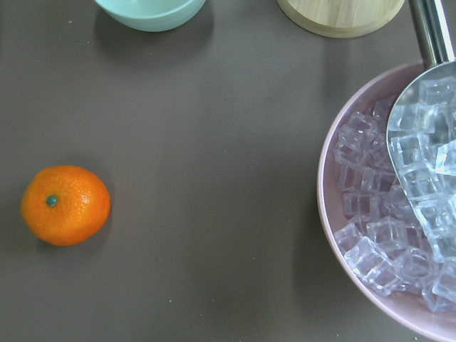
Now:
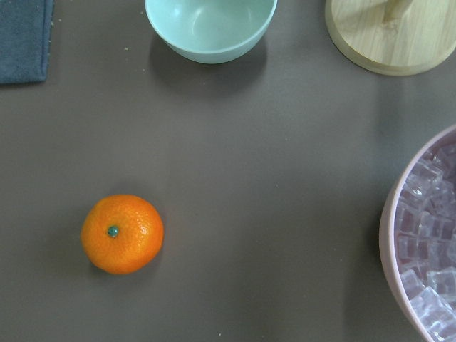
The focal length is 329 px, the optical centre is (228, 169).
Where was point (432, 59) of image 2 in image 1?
[377, 19]
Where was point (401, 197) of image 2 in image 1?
[341, 153]
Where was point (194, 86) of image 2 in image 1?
[141, 56]
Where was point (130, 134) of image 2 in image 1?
[76, 107]
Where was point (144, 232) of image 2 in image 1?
[85, 200]
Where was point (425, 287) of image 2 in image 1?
[361, 238]
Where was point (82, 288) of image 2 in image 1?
[30, 264]
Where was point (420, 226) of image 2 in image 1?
[363, 182]
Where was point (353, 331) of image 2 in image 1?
[302, 291]
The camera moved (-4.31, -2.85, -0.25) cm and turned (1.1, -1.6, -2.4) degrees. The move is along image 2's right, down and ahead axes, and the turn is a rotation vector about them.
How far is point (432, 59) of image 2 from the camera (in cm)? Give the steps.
Same point in image 1: (377, 19)
Lens distortion: small
Corrected for the turn = (377, 19) rotated by (-1.1, 1.6, 2.4) degrees = (393, 31)
Parallax in x = 393 - 432 = -39 px
Pixels from centre = 393 - 228 = 165 px
Depth = (focal length × move right - pixels from centre × move ahead) / parallax = (329 × (-4.31) - 165 × (-0.25)) / (-39) = (-1417.99 - (-41.25)) / (-39) = -1376.74 / (-39) = 35.3 cm
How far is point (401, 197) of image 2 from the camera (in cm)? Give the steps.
Same point in image 1: (341, 153)
Lens distortion: small
Corrected for the turn = (341, 153) rotated by (-1.1, 1.6, 2.4) degrees = (352, 164)
Parallax in x = 352 - 401 = -49 px
Pixels from centre = 352 - 228 = 124 px
Depth = (focal length × move right - pixels from centre × move ahead) / parallax = (329 × (-4.31) - 124 × (-0.25)) / (-49) = (-1417.99 - (-31)) / (-49) = -1386.99 / (-49) = 28.3 cm
